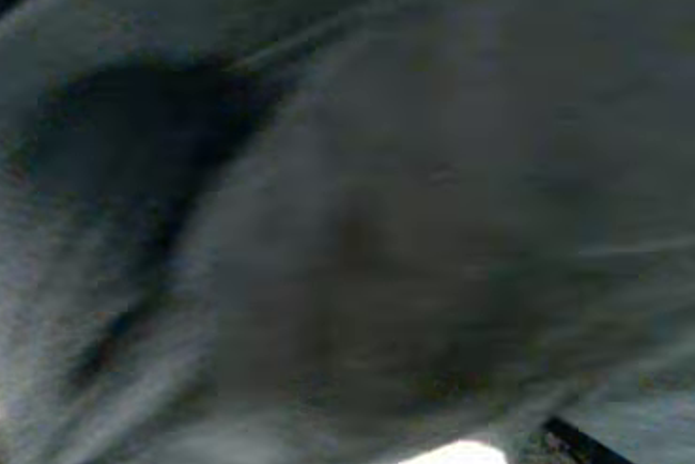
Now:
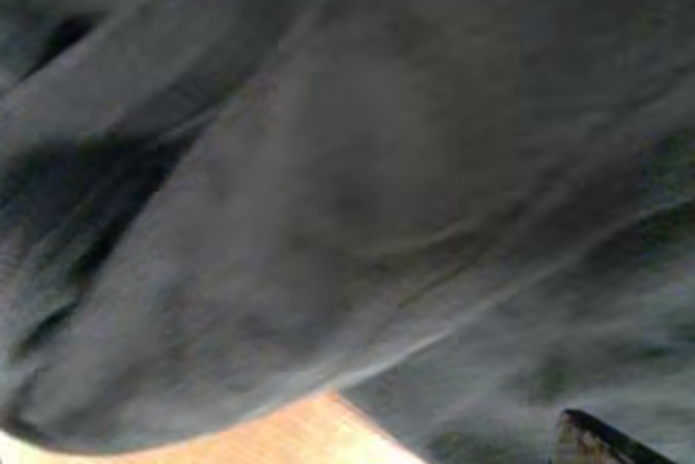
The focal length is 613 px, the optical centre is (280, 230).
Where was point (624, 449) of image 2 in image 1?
on the gripper
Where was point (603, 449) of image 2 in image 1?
on the gripper
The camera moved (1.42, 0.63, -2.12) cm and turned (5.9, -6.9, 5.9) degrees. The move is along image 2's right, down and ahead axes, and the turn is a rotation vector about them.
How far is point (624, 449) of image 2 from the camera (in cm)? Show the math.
Match in image 1: it moves with the camera, so can't triangulate
Depth: about 7.8 cm
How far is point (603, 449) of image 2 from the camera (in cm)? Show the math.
Match in image 1: it moves with the camera, so can't triangulate
Depth: about 8.1 cm
